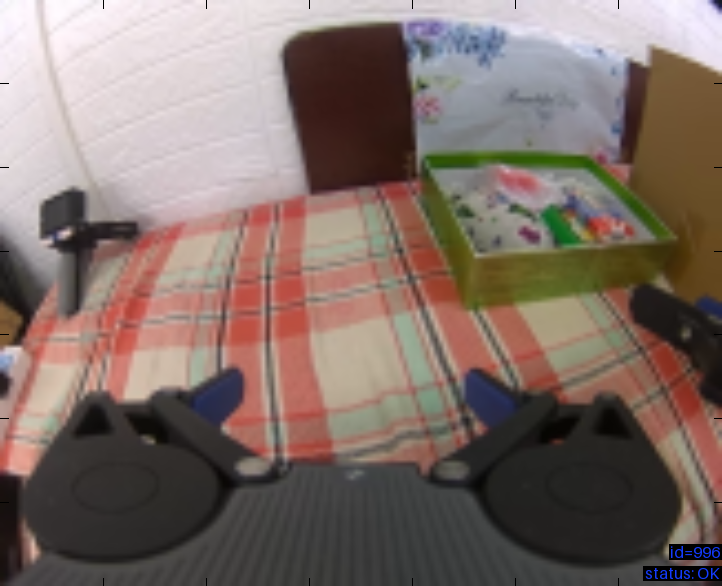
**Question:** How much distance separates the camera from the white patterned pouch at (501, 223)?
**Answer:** About 31.3 centimeters.

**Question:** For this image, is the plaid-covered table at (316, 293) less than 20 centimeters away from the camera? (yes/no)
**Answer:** No.

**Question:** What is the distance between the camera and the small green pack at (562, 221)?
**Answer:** About 28.8 centimeters.

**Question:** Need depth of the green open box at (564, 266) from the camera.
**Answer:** About 26.8 centimeters.

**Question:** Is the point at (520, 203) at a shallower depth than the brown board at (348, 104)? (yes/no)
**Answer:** Yes.

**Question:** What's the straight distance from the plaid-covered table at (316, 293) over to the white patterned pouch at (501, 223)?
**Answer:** About 20.3 centimeters.

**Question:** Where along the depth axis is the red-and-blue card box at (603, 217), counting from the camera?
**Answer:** About 30.6 centimeters.

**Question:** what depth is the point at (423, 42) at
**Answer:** About 36.8 centimeters.

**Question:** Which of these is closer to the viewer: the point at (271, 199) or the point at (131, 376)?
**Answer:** The point at (131, 376).

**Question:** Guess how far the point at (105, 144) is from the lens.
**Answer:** About 39.7 centimeters.

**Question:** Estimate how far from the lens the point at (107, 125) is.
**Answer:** About 37.9 centimeters.

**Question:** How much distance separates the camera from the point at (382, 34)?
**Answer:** About 36.1 centimeters.

